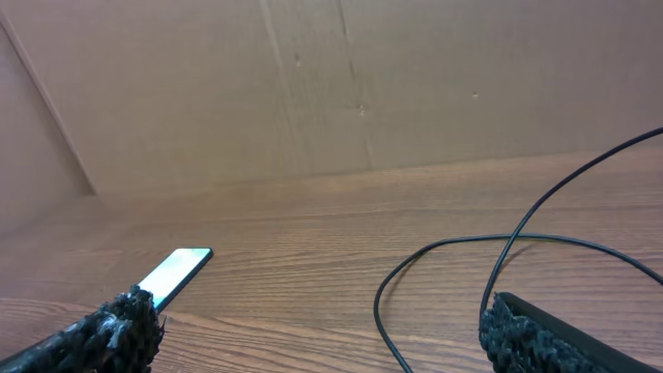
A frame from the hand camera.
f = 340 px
Checking: how far is point (166, 336) from my camera right now?
[a] 377 millimetres
[b] 196 millimetres
[c] 725 millimetres
[d] 102 millimetres
[a]
Checking: how far is point (282, 337) from my camera right now?
[a] 163 millimetres
[b] 335 millimetres
[b]
Checking: how far is point (40, 213) from my camera right now?
[a] 888 millimetres
[b] 436 millimetres
[a]
Checking: how far is point (61, 33) from my camera right now?
[a] 738 millimetres
[b] 426 millimetres
[a]
Checking: how far is point (355, 312) from my camera right now?
[a] 80 millimetres
[b] 342 millimetres
[c] 166 millimetres
[b]
